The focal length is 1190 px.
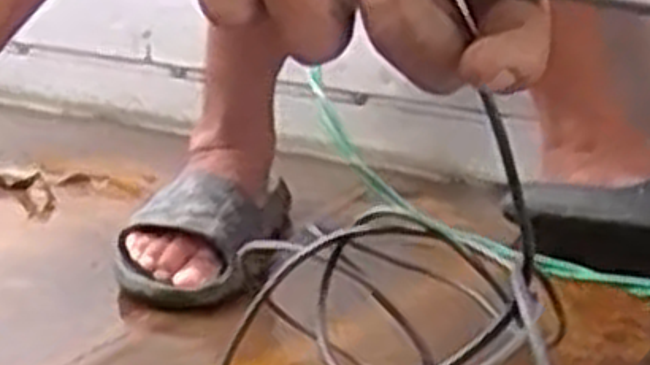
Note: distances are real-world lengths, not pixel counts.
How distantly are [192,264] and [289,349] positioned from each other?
0.471ft

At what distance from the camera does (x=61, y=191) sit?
1.208 m

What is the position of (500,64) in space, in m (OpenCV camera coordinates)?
(0.039, -0.026, 0.261)

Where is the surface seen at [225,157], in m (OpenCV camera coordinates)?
(-0.087, -0.022, 1.057)

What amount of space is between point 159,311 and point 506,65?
0.732 m

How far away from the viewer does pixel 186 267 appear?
0.966 metres

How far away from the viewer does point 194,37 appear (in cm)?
134.2

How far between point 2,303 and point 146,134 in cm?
45.6

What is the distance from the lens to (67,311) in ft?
3.340

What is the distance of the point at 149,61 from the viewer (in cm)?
140.0

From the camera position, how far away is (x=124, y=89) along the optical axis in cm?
143.5

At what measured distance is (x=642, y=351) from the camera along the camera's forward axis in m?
0.902

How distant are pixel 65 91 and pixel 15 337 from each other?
0.547 meters

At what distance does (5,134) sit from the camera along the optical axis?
4.957 ft

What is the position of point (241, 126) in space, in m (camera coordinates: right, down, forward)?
(-0.073, -0.050, 1.050)

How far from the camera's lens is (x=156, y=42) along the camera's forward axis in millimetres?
1376
